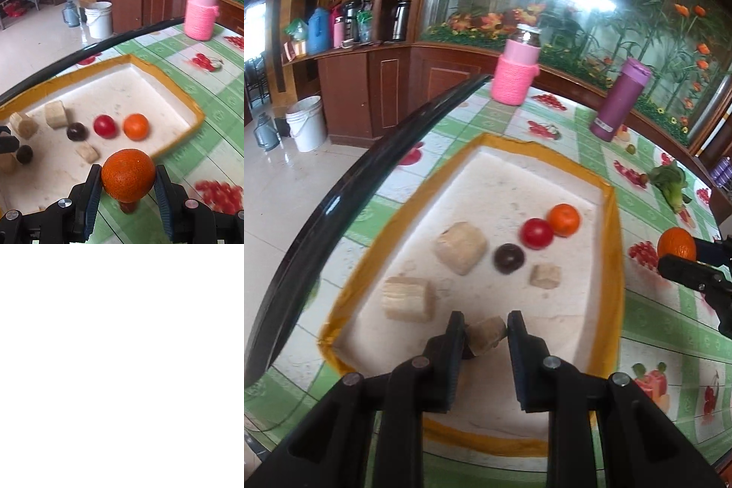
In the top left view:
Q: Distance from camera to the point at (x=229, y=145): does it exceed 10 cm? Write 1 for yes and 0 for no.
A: 1
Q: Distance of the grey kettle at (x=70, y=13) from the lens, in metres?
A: 1.950 m.
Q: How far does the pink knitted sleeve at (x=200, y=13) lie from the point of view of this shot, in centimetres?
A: 33.6 cm.
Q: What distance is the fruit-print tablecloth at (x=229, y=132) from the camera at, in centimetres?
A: 24.1 cm.
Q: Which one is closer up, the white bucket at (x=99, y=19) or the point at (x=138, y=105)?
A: The point at (x=138, y=105).
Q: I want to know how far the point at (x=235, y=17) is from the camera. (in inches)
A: 32.7 in.
